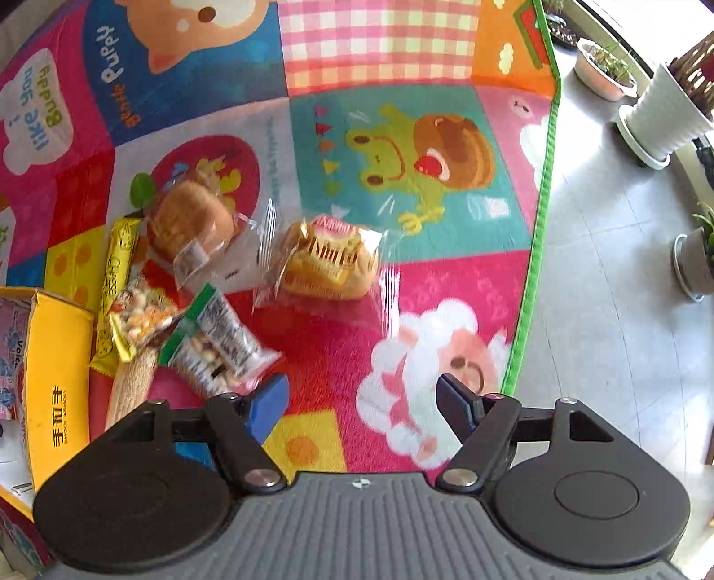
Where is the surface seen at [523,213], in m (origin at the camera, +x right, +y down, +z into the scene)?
(0.151, -0.071, 0.276)

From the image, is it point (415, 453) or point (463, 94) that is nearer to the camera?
point (415, 453)

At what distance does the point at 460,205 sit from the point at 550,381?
0.69 m

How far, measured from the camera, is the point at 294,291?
218mm

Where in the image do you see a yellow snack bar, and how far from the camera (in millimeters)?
(117,267), 228 millimeters

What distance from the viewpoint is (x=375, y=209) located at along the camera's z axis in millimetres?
261

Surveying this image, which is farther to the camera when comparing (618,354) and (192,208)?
(618,354)

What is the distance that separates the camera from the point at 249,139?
10.90 inches

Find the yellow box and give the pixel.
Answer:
[56,379]

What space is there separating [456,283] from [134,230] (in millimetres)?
276

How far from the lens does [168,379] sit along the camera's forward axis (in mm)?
223

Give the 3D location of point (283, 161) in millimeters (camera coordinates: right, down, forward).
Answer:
(-63, -110, 270)

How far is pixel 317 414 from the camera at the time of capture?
0.22 meters

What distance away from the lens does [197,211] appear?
219 mm

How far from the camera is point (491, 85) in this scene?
0.31 meters

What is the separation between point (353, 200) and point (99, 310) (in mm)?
230

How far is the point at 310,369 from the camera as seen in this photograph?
0.23 metres

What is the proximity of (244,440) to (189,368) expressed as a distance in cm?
16.8

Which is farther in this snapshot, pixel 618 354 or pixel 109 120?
pixel 618 354
